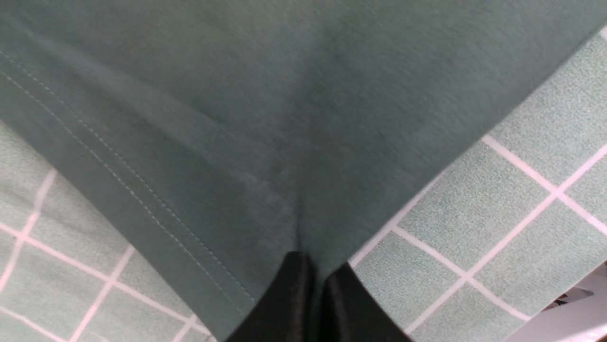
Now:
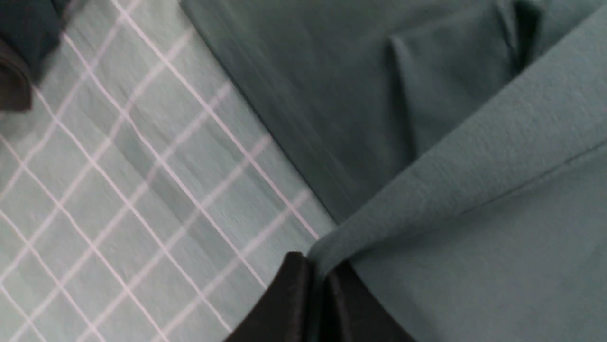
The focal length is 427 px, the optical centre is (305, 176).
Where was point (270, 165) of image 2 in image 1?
out of view
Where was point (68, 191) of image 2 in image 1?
out of view
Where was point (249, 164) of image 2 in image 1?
out of view
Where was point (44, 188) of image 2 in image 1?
out of view
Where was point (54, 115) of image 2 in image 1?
out of view
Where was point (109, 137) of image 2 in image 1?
out of view
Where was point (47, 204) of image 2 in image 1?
out of view
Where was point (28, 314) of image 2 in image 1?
out of view
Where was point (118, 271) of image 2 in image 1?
out of view
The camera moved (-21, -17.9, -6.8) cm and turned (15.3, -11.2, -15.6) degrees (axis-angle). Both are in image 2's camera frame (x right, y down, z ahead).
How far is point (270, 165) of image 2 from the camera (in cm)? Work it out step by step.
Same point in image 1: out of view, so can't triangulate
Estimated depth ~ 27.3 cm
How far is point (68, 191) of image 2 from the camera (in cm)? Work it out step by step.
Same point in image 1: out of view, so can't triangulate
Estimated depth ~ 32.4 cm
